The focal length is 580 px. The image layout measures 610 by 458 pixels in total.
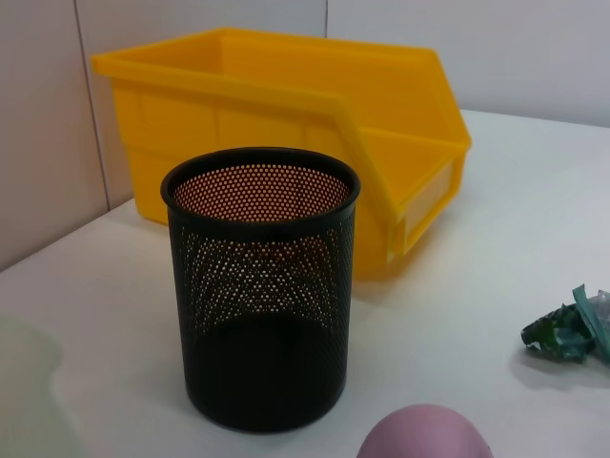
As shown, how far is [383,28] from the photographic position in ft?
2.337

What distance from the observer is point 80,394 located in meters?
0.279

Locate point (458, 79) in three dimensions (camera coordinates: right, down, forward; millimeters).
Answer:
(194, -183, 705)

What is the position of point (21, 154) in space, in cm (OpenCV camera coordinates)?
(-17.8, -5.0, 37.8)

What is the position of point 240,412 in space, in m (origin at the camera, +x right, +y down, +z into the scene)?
(-0.025, 0.079, 0.253)

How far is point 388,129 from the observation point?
43.4 cm

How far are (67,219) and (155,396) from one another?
19.7cm

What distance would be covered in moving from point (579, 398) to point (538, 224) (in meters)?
0.186

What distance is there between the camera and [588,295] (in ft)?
1.169

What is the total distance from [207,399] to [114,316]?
10.3 centimetres

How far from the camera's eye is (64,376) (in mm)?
291

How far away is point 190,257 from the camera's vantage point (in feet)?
0.748

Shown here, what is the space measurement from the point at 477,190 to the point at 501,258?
0.373 ft

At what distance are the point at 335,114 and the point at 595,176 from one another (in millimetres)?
326

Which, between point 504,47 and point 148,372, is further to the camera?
point 504,47

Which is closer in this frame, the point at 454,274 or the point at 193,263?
the point at 193,263

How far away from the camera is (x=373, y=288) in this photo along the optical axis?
0.360m

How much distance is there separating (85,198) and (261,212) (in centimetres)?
20.4

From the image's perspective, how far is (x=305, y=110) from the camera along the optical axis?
0.311 meters

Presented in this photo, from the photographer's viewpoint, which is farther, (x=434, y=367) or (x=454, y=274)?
(x=454, y=274)

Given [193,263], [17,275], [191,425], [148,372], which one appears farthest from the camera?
[17,275]

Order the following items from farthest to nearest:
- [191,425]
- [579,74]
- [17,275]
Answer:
[579,74], [17,275], [191,425]

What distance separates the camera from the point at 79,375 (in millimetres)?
292
